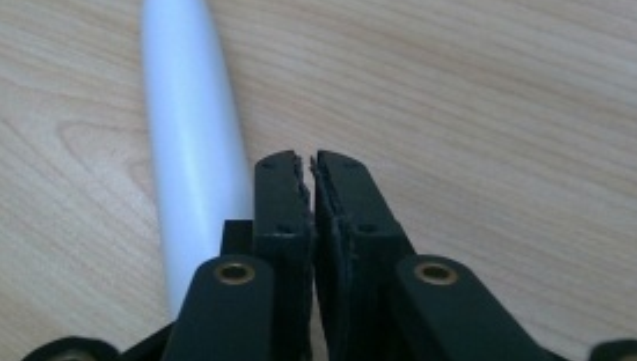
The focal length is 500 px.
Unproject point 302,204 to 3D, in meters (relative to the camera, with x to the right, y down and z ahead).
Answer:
(-0.003, 0.004, 0.088)

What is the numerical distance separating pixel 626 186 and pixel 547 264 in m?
0.034

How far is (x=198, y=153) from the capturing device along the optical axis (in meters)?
0.128

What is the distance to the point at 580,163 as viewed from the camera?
14.8 cm

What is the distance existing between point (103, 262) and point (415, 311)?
0.315ft

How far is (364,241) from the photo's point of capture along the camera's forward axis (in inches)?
3.04

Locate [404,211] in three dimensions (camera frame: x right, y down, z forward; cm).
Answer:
(2.3, 0.8, 14.0)

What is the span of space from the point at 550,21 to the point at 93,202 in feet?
0.507

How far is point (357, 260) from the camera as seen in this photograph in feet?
0.254

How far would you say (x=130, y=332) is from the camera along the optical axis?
12.4 cm

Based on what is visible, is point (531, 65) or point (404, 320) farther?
point (531, 65)

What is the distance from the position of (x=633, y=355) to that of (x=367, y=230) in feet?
0.117

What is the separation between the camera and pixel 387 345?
0.255ft

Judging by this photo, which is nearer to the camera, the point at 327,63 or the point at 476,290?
the point at 476,290

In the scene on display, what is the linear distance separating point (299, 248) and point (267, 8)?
0.117 m

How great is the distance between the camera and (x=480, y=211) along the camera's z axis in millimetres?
141

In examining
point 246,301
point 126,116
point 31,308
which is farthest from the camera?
point 126,116

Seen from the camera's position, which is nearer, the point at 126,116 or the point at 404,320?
the point at 404,320

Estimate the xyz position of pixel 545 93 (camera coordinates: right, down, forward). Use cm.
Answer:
(6.8, -2.6, 15.8)

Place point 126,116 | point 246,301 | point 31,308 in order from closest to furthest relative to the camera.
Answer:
point 246,301
point 31,308
point 126,116

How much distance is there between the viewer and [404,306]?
6.9 cm

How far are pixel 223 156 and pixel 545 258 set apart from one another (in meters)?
0.087

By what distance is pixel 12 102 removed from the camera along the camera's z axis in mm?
152
